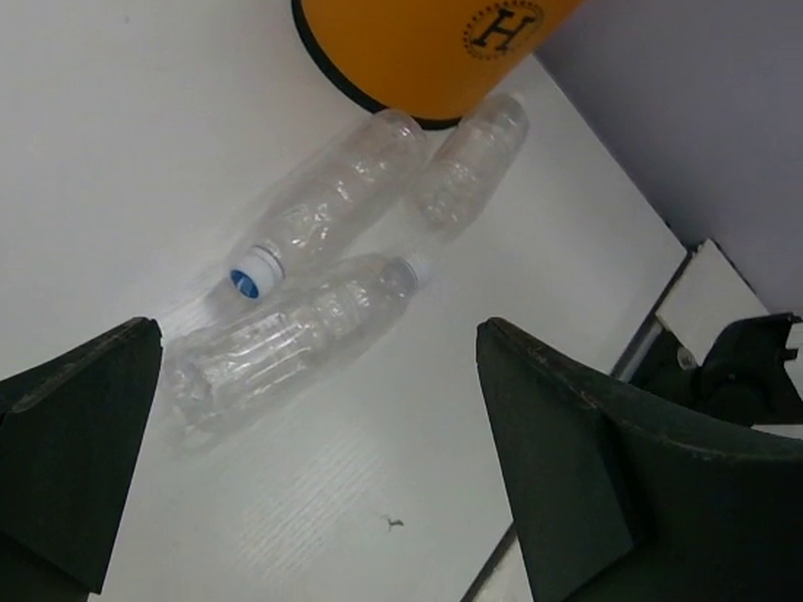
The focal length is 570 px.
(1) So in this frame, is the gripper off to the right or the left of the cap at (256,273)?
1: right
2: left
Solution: 1
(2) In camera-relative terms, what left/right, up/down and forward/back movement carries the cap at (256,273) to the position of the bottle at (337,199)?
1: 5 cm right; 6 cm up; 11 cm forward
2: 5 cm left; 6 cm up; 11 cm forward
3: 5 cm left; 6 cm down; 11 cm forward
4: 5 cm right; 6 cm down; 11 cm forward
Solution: 1
